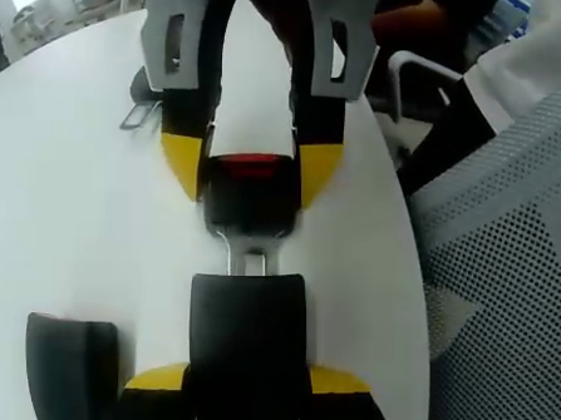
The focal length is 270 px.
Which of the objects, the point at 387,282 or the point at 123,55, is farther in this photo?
the point at 123,55

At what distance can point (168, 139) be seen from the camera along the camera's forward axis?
0.12 metres

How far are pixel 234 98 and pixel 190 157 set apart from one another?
0.11 metres

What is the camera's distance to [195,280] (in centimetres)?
10.4

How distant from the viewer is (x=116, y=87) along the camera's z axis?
8.50 inches

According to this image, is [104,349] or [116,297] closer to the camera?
[104,349]

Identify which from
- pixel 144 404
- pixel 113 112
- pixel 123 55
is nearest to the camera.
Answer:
pixel 144 404

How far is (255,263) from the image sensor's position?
0.14 m

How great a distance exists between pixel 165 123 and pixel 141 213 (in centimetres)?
6.5

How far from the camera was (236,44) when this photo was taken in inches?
10.51

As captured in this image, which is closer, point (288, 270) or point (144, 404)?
point (144, 404)

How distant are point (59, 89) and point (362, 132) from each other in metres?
0.34

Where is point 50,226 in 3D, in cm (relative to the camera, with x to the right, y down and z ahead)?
(-16.1, 0.7, 13.7)

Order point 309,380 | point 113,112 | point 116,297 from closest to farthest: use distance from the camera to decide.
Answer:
1. point 309,380
2. point 116,297
3. point 113,112

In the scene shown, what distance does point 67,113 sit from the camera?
0.641 ft

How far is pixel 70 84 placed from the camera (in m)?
0.22

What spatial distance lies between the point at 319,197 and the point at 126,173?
13.3cm

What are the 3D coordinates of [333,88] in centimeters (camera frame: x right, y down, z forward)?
(2.5, -5.4, 10.9)

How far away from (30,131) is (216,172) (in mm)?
244

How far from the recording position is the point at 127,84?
0.22 m

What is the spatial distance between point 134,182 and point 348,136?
16.2 cm

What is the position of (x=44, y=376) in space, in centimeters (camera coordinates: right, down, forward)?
(-10.9, 7.7, 6.8)

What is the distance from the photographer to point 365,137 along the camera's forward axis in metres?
0.20
